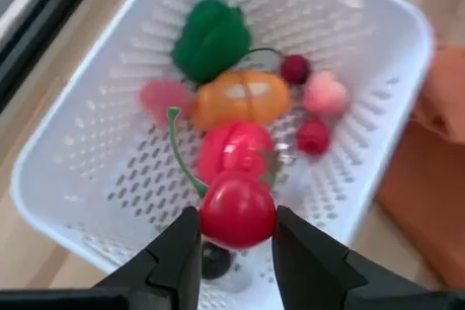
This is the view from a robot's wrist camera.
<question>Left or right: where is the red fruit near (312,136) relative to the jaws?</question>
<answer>Right</answer>
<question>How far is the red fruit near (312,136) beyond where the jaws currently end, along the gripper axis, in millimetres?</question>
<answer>127mm</answer>
